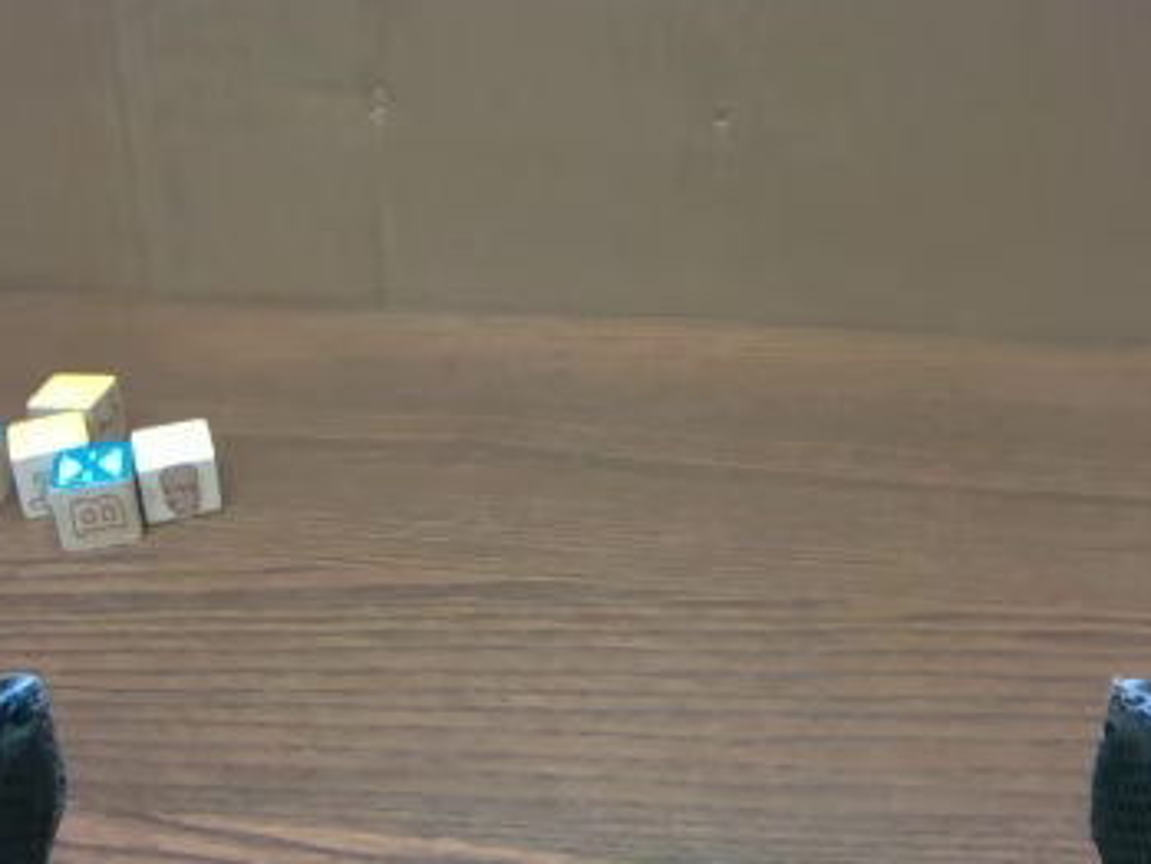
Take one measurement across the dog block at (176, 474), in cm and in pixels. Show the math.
Physical size ≈ 3.7 cm
Endpoints: (167, 427), (185, 514)
Size in the image = sqrt((185 - 167)^2 + (514 - 427)^2) = 89 px
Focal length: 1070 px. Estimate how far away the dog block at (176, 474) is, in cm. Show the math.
Distance from the camera = focal length * physical size / size in the image = 1070 * 3.7 / 89 = 44.5 cm
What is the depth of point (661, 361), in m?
0.58
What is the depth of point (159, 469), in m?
0.43
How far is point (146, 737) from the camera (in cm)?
33.8
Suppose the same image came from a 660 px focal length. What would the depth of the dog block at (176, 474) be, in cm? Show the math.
Distance from the camera = focal length * physical size / size in the image = 660 * 3.7 / 89 = 27.4 cm
